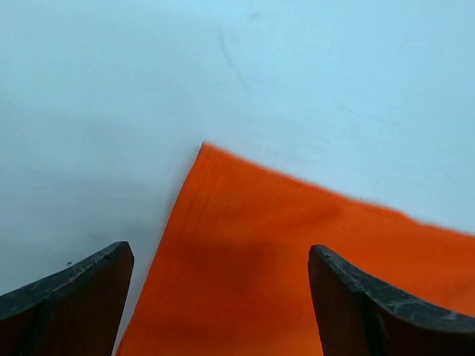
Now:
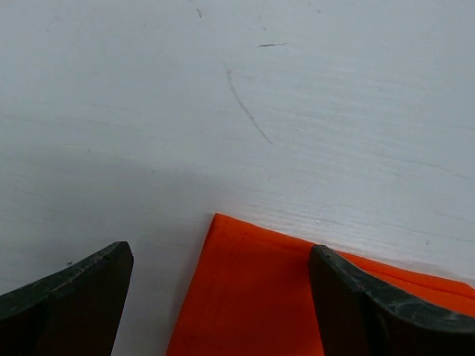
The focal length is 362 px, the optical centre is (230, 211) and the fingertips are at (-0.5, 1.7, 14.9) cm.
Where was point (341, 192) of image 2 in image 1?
[307, 135]
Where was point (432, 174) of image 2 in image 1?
[383, 127]
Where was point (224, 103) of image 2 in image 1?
[216, 59]
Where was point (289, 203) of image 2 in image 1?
[264, 141]
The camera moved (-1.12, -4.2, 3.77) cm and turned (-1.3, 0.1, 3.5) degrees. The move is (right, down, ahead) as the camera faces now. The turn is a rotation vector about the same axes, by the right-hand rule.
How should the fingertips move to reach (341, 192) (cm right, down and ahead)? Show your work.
In image 1: (307, 135)
Lens distortion: small
Without the rotation = (307, 135) rotated by (1.3, -0.1, -3.5) degrees = (302, 122)
Shift in y = 122 − 192 = -70 px
Pixels from centre = 122 − 211 = -89 px
Depth = (focal length × move down − pixels from centre × move ahead) ÷ shift = (362 × (-4.2) − (-89) × 3.77) ÷ (-70) = (-1520.4 − (-335.53)) ÷ (-70) = -1184.87 ÷ (-70) = 16.9 cm
Right of the camera = (x − centre x) × depth ÷ focal length = (341 − 230) × 16.9 ÷ 362 = 5.2 cm
Down from the camera = (y − centre y) × depth ÷ focal length = (192 − 211) × 16.9 ÷ 362 = -0.9 cm
Offset = (right, down, depth) − fingertips = (5.2, -0.9, 16.9) − (-0.5, 1.7, 14.9) = (5.7, -2.6, 2.0) cm
Is that point where the fingertips would close? no
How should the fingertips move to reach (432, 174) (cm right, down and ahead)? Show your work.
In image 1: (383, 127)
Lens distortion: small
Without the rotation = (383, 127) rotated by (1.3, -0.1, -3.5) degrees = (377, 109)
Shift in y = 109 − 174 = -65 px
Pixels from centre = 109 − 211 = -102 px
Depth = (focal length × move down − pixels from centre × move ahead) ÷ shift = (362 × (-4.2) − (-102) × 3.77) ÷ (-65) = (-1520.4 − (-384.54)) ÷ (-65) = -1135.86 ÷ (-65) = 17.5 cm
Right of the camera = (x − centre x) × depth ÷ focal length = (432 − 230) × 17.5 ÷ 362 = 9.8 cm
Down from the camera = (y − centre y) × depth ÷ focal length = (174 − 211) × 17.5 ÷ 362 = -1.8 cm
Offset = (right, down, depth) − fingertips = (9.8, -1.8, 17.5) − (-0.5, 1.7, 14.9) = (10.3, -3.5, 2.6) cm
Is that point where the fingertips would close? no
